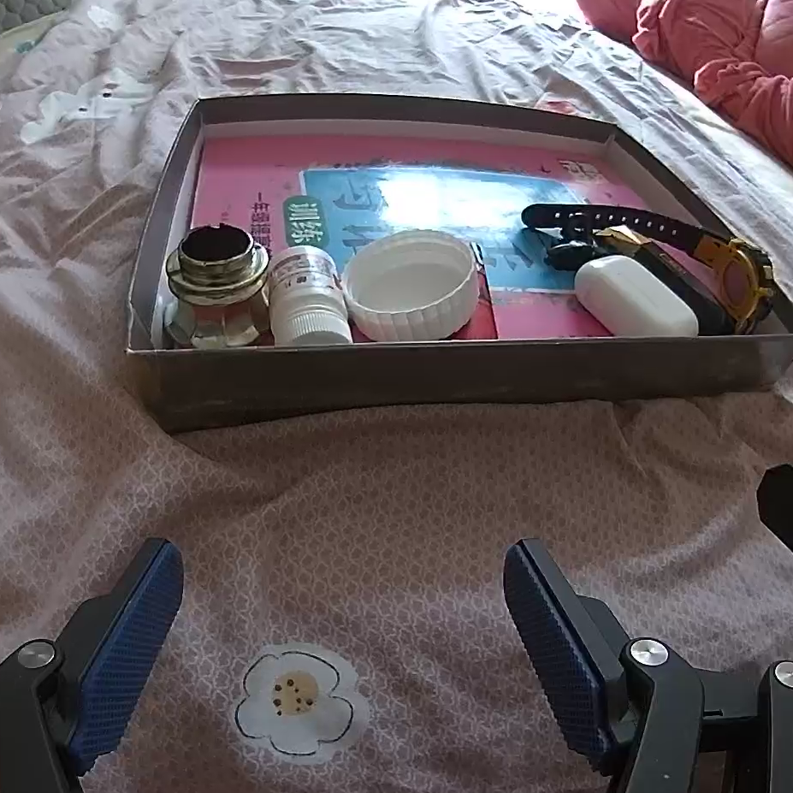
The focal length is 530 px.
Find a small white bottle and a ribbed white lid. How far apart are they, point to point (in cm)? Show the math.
Small white bottle: at (305, 295), depth: about 17.1 cm
Ribbed white lid: at (411, 286), depth: about 19.0 cm
Gap in the image plane: about 3.8 cm
Depth gap = 19.0 - 17.1 = 1.9 cm
Straight-line distance = sqrt(gap in the image plane^2 + depth gap^2) = sqrt(3.8^2 + 1.9^2) = 4.2 cm
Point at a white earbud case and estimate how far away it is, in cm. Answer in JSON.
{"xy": [634, 307], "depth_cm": 19.3}
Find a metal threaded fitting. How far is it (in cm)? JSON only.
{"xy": [215, 291], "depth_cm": 16.9}
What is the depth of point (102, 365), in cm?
17.0
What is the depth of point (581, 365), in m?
0.170
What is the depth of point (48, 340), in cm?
17.5
